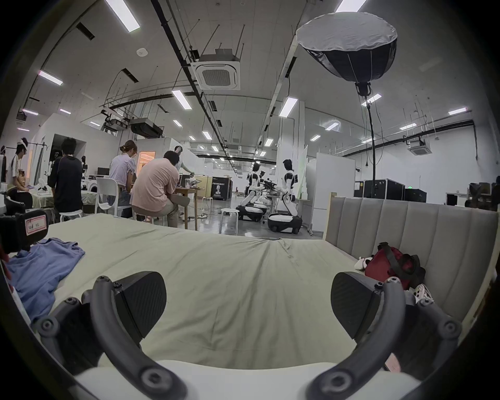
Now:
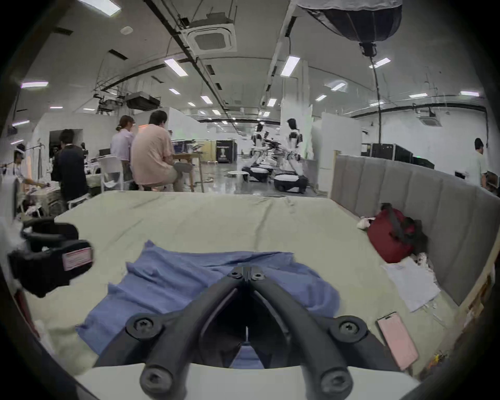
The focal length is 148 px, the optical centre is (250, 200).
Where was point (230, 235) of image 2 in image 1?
[225, 280]
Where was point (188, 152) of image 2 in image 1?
[186, 187]
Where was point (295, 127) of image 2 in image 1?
[291, 168]
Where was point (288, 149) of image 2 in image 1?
[283, 189]
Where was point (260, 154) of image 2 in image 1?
[254, 194]
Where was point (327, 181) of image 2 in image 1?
[322, 222]
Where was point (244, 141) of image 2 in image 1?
[239, 179]
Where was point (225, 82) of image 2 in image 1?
[226, 120]
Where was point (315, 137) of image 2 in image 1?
[309, 177]
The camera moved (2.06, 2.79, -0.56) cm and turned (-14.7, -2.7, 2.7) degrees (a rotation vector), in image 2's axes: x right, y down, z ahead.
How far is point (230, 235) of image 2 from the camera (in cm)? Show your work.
Match in image 1: (225, 280)
Lens distortion: too large to triangulate
Depth ≈ 52.9 cm
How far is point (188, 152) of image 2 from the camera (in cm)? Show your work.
Match in image 1: (186, 187)
Lens distortion: small
With the camera's turn undone = (186, 187) rotated by (14.7, 2.7, -2.7) degrees = (189, 151)
Shift in x = 189 - 188 = 1 px, too small to triangulate
Depth ≈ 179.9 cm
